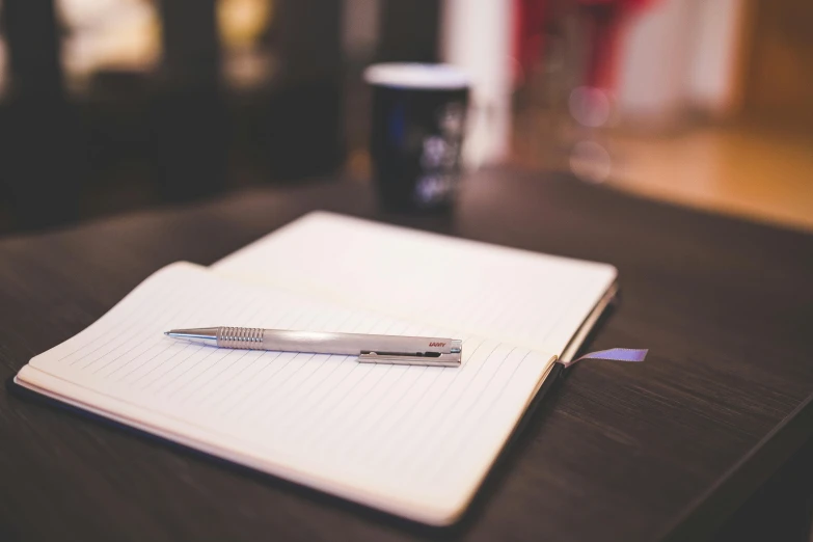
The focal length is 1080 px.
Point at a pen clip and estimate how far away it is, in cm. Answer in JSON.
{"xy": [411, 358], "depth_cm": 49.1}
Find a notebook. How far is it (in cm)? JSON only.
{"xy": [322, 391], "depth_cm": 46.9}
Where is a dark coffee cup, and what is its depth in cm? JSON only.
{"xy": [417, 134], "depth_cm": 71.9}
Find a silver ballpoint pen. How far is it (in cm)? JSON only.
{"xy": [332, 344], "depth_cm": 49.4}
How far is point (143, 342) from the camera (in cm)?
50.4
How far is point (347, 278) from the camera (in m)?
0.61
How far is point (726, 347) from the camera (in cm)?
55.3
